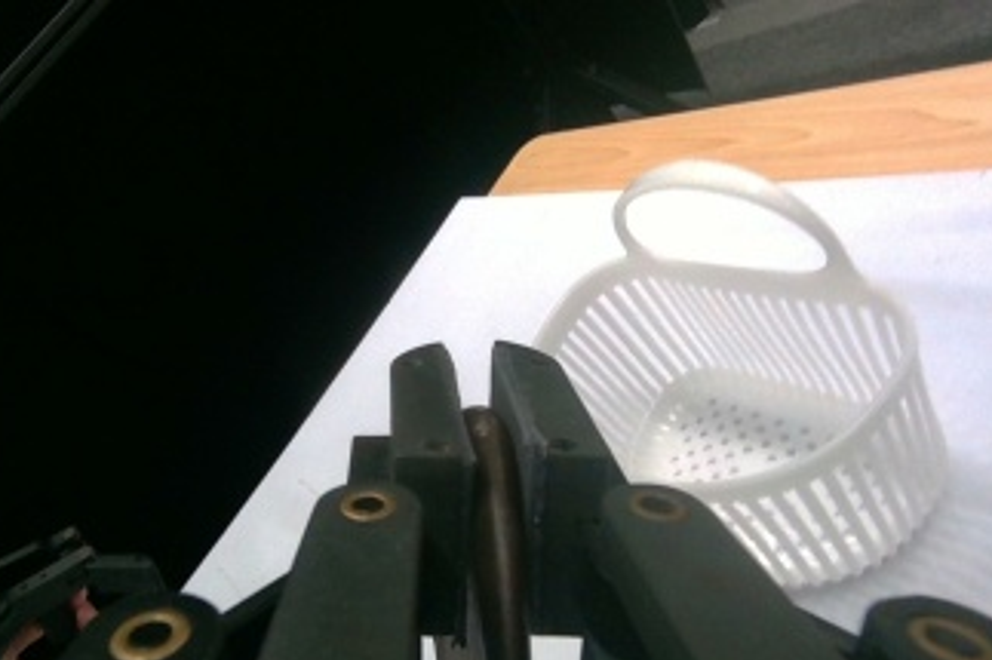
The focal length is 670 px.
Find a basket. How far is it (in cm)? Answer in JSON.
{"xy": [744, 376], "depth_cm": 30.9}
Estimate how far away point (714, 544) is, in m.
0.065
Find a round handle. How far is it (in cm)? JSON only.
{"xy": [698, 176], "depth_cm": 21.4}
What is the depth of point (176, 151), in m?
1.095
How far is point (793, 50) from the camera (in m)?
1.403
